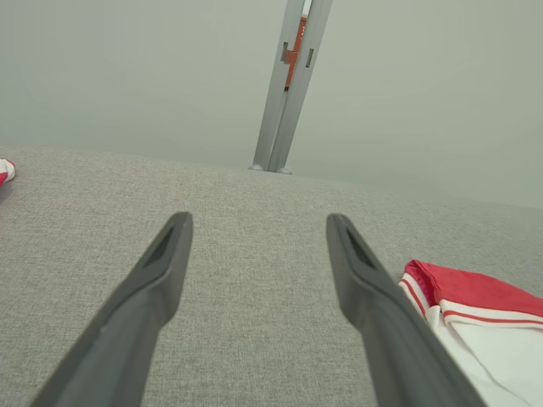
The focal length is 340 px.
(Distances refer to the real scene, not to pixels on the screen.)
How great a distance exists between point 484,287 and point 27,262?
355mm

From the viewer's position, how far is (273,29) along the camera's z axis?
629 millimetres

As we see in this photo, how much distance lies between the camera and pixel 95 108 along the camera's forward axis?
2.116 feet

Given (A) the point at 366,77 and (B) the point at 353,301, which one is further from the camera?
(A) the point at 366,77

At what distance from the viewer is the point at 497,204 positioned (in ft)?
1.822

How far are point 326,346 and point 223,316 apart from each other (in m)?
0.072

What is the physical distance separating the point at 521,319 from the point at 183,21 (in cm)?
63.7

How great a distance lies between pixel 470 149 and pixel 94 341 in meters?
0.948

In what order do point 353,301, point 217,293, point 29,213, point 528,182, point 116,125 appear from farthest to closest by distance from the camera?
point 528,182
point 116,125
point 29,213
point 217,293
point 353,301

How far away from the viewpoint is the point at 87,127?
662mm

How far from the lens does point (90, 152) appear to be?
0.402 meters

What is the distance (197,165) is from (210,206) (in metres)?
0.110

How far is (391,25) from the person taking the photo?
66.0cm

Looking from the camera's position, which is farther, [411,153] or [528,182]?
[528,182]

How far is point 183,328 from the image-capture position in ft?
0.695

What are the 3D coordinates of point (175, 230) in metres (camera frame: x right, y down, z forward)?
(-0.027, 0.008, 0.092)

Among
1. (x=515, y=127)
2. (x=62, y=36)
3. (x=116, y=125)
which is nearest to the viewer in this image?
(x=62, y=36)

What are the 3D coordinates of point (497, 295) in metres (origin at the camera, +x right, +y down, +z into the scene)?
(0.184, 0.075, 0.281)

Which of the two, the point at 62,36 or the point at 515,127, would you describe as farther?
the point at 515,127

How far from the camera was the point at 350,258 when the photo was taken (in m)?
0.088

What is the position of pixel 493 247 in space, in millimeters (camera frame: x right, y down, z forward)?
(256, 51, 400)

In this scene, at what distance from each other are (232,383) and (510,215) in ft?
1.672

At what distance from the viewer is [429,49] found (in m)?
0.697
